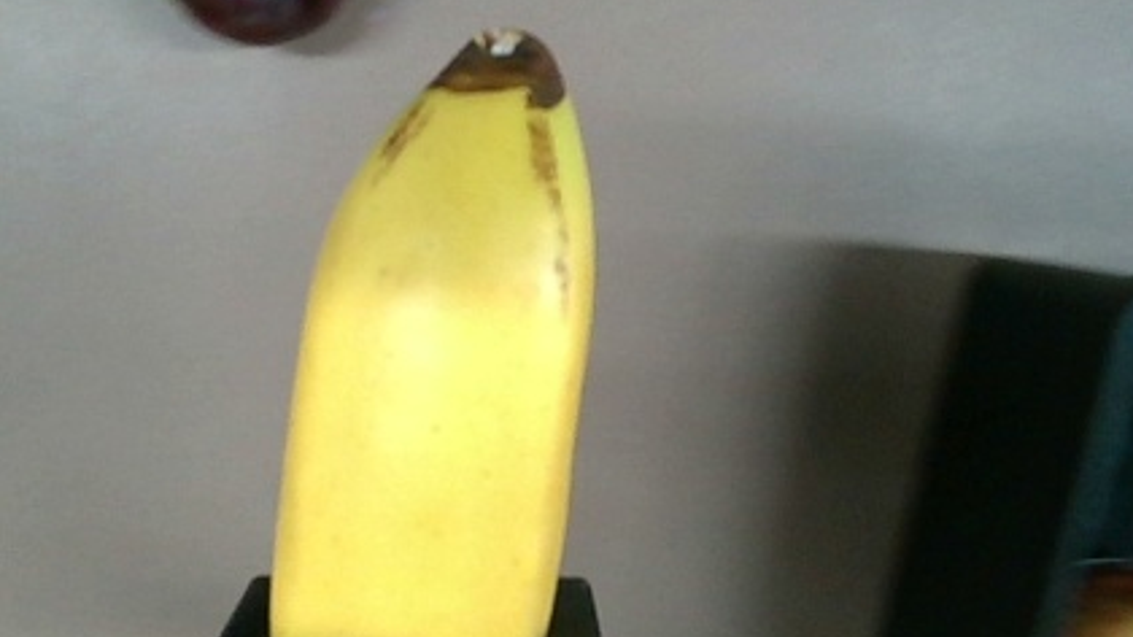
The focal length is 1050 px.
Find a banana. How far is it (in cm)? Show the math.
Location: (422, 527)
Edges: (286, 457), (568, 488)
Apparent span = √((568 - 286)² + (488 - 457)²) = 284 px
True span ≈ 3.6 cm
Depth = focal length · true span / apparent span = 1050 · 3.6 / 284 = 13.3 cm
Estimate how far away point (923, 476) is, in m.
0.38
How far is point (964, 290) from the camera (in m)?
0.37
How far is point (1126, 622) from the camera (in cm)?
33.1
